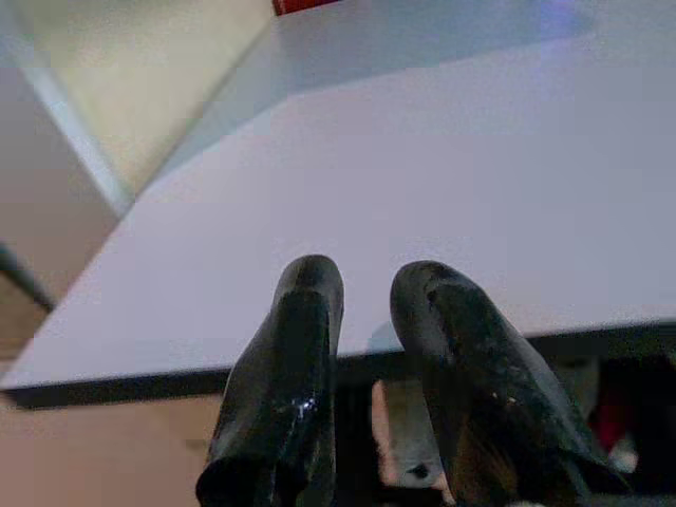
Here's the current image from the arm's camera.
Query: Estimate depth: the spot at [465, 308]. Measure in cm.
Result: 7.1 centimetres
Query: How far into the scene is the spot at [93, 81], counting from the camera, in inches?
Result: 11.2 inches
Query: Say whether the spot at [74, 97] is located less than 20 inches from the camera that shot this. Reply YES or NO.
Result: YES
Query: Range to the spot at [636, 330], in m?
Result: 0.129 metres
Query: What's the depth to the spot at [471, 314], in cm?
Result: 6.9 centimetres
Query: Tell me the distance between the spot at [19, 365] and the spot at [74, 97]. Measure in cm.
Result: 16.9 centimetres
